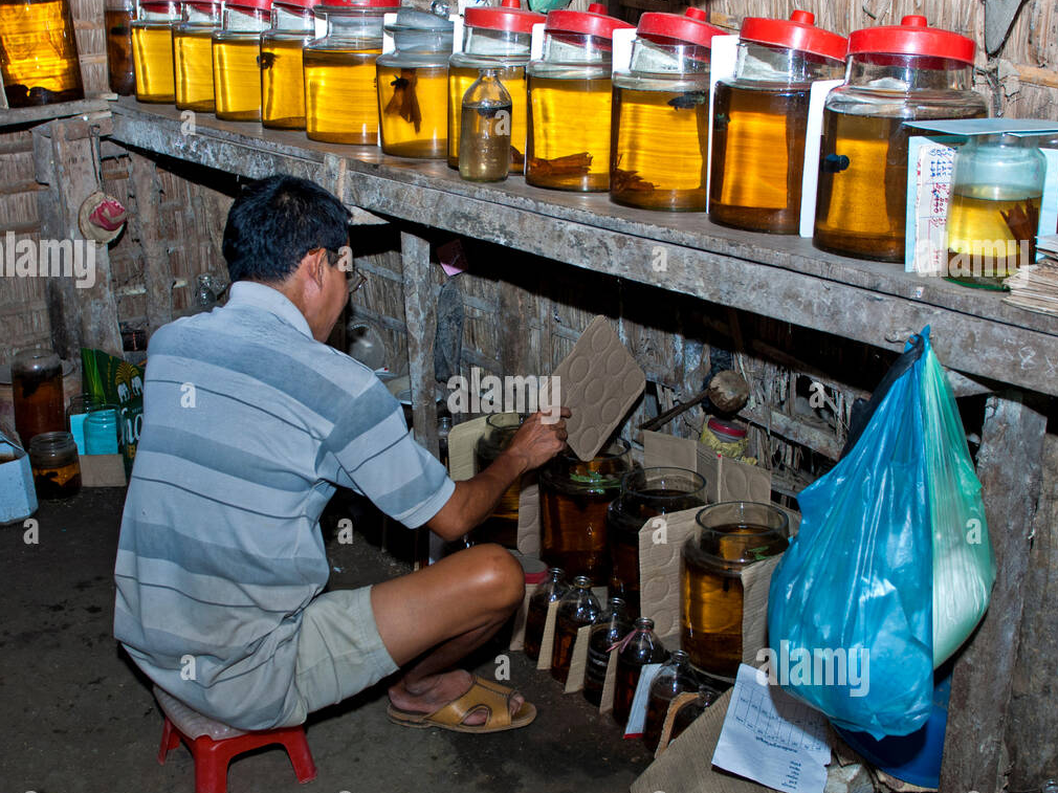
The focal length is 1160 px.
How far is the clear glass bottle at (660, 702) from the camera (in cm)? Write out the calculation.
Opposite edges: (693, 670), (643, 739)
Physical size ≈ 22.4 cm
Size in the image = √((693 − 643)² + (739 − 670)²) = 85 px
Depth = focal length × physical size ÷ size in the image = 1160 × 22.4 ÷ 85 = 305.7 cm
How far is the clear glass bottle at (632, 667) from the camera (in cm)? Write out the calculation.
Opposite edges: (656, 635), (612, 716)
Physical size ≈ 25.0 cm
Size in the image = √((656 − 612)² + (716 − 635)²) = 92 px
Depth = focal length × physical size ÷ size in the image = 1160 × 25.0 ÷ 92 = 315.2 cm
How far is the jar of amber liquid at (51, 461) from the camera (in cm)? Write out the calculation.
Opposite edges: (53, 431), (53, 498)
Physical size ≈ 27.0 cm
Size in the image = 498 − 431 = 67 px
Depth = focal length × physical size ÷ size in the image = 1160 × 27.0 ÷ 67 = 467.5 cm
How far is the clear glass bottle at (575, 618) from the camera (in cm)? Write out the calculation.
Opposite edges: (592, 582), (550, 669)
Physical size ≈ 28.1 cm
Size in the image = √((592 − 550)² + (669 − 582)²) = 97 px
Depth = focal length × physical size ÷ size in the image = 1160 × 28.1 ÷ 97 = 336.0 cm
